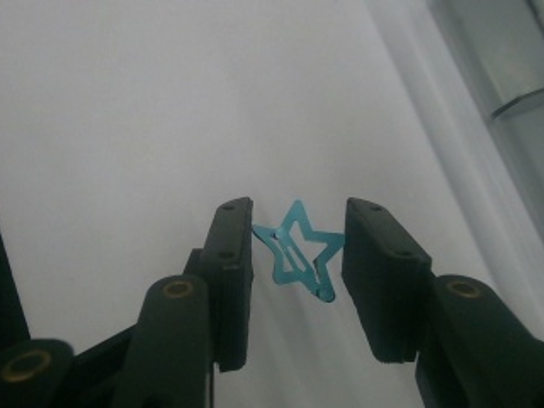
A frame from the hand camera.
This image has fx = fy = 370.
**Give an estimate of the distance between pixel column 259, row 361 and the small teal star-shaped hair clip @ column 300, row 250. Use meters. Just the number.**
0.063

**From where the camera stands, is pixel column 398, row 22 or the small teal star-shaped hair clip @ column 300, row 250 closer?**
small teal star-shaped hair clip @ column 300, row 250

**How far from pixel column 116, row 247 is pixel column 430, row 211 in meters? Just the number.**
0.123

**0.4 m — is pixel column 468, row 175 closer than that to the camera?**
yes

